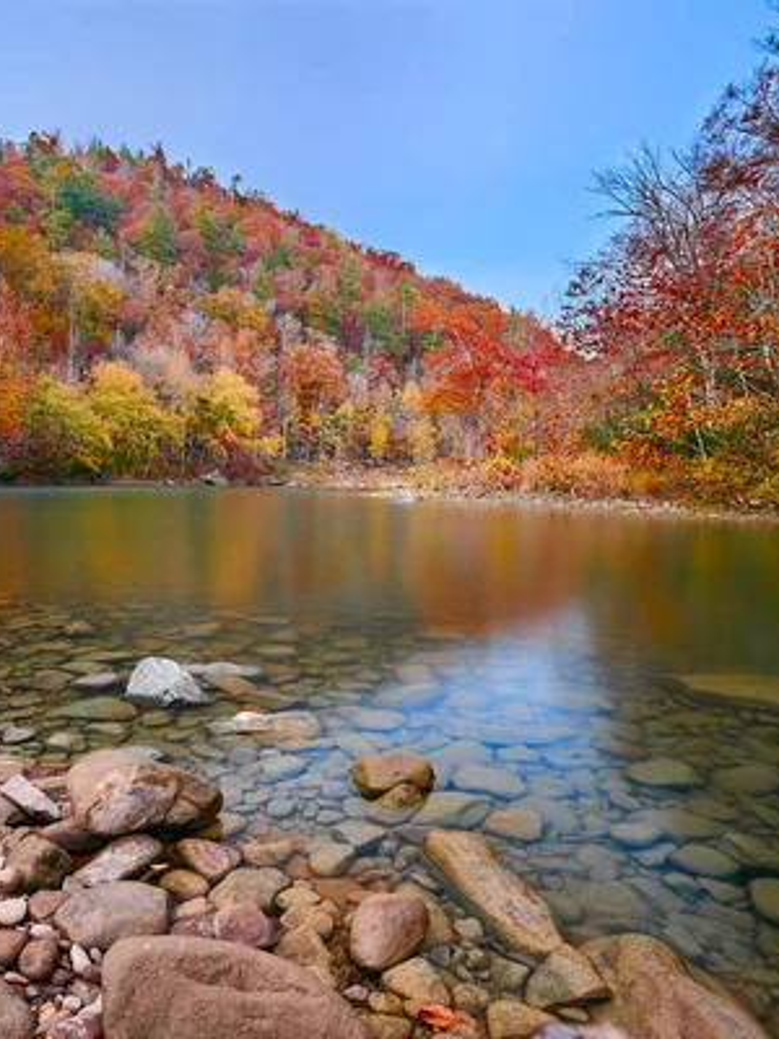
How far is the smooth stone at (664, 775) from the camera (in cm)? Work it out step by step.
Edge pixels: (625, 773), (696, 773)
Physical size ~ 31.9 cm
Size in the image = 696 - 625 = 71 px
Focal length ~ 670 px
Distance = focal length * physical size / size in the image = 670 * 31.9 / 71 = 301.0 cm
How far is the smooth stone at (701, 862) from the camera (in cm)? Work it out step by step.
Edge pixels: (668, 856), (742, 866)
Physical size ~ 25.4 cm
Size in the image = sqrt((742 - 668)**2 + (866 - 856)**2) = 75 px
Distance = focal length * physical size / size in the image = 670 * 25.4 / 75 = 226.9 cm
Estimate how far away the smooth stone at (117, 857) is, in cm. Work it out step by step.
Edge pixels: (73, 874), (162, 852)
Physical size ~ 29.4 cm
Size in the image = sqrt((162 - 73)**2 + (874 - 852)**2) = 92 px
Distance = focal length * physical size / size in the image = 670 * 29.4 / 92 = 214.1 cm
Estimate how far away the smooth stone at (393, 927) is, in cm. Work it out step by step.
Edge pixels: (347, 932), (426, 932)
Physical size ~ 21.8 cm
Size in the image = 426 - 347 = 79 px
Distance = focal length * physical size / size in the image = 670 * 21.8 / 79 = 184.9 cm
